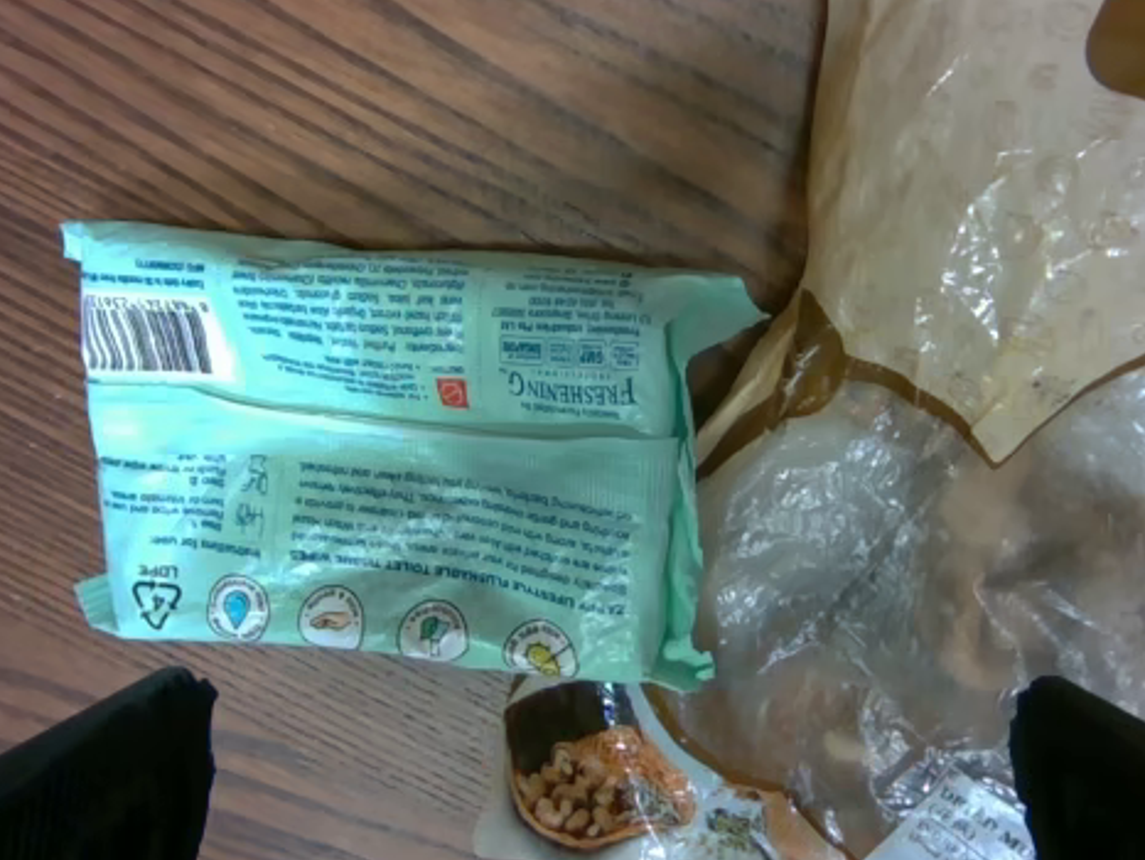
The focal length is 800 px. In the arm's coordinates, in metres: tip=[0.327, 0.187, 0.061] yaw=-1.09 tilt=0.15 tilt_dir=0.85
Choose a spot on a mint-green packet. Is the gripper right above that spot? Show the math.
Mint-green packet: pixel (396, 421)
Spot straight below the gripper: (644, 574)
Gap right in the image ≈ -0.041 m
Gap up in the image ≈ 0.023 m
Image right, in the arm's axes = (cos(yaw), sin(yaw)) = (cos(-1.09), sin(-1.09)) = (0.462, -0.887)
Image up, in the arm's axes = (-sin(yaw), cos(yaw)) = (0.887, 0.462)
Move = gap right × image right + gap up × image up = -0.041 × (0.462, -0.887) + 0.023 × (0.887, 0.462) = (0.001, 0.047) m
Target = tip + move = (0.327, 0.187) + (0.001, 0.047) = (0.328, 0.234) m
Length of the move = √(0.001² + 0.047²) = 0.047 m
Lined up (within 0.02 m)? 0.047 ≥ 0.02, so no
